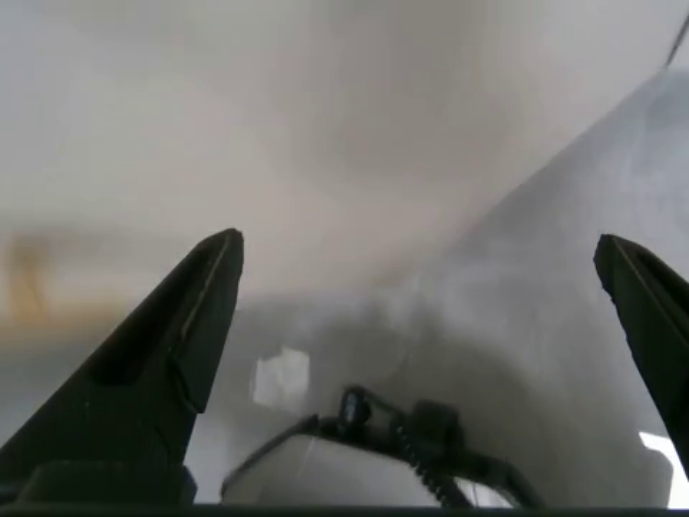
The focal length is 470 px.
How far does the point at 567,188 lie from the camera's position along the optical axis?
61.3cm

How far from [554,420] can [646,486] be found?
0.458 feet

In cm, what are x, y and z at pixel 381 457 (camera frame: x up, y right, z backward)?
(-20.1, 3.8, -47.1)

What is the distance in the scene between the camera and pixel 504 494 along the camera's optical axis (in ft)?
1.415

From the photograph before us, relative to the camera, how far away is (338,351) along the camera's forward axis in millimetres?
772

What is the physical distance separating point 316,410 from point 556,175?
20.60 inches

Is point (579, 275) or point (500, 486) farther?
point (579, 275)

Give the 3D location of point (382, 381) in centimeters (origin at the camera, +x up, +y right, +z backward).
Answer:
(-19.2, 6.1, -73.1)

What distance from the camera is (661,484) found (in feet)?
1.859

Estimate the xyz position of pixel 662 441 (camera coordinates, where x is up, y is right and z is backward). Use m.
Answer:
(-0.236, 0.408, -0.562)

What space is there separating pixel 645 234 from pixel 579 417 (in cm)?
25.5

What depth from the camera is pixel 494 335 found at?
650 mm

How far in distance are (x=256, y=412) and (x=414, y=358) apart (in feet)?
1.038

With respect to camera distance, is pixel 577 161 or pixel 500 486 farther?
pixel 577 161

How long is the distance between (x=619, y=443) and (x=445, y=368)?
0.247 m

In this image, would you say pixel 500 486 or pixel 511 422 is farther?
pixel 511 422

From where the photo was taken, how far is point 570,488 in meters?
0.614

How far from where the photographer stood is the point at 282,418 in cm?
81.6

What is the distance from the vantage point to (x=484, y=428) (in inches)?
25.99

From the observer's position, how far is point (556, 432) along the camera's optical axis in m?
0.612

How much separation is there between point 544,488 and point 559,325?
23.1 centimetres
